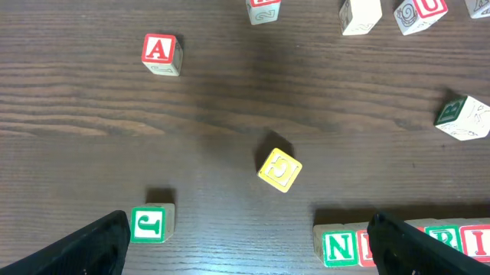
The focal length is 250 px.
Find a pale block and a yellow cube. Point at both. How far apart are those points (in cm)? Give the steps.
Pale block: pixel (361, 14), depth ~ 24.5 cm
Yellow cube: pixel (279, 170), depth ~ 22.2 cm
Gap in the image plane ~ 17.4 cm
Depth gap = 24.5 - 22.2 = 2.3 cm
Distance = sqrt(gap in the image plane**2 + depth gap**2) = sqrt(17.4**2 + 2.3**2) = 17.6 cm
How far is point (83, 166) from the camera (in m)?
0.25
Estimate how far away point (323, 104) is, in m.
0.26
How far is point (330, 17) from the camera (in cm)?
27.7
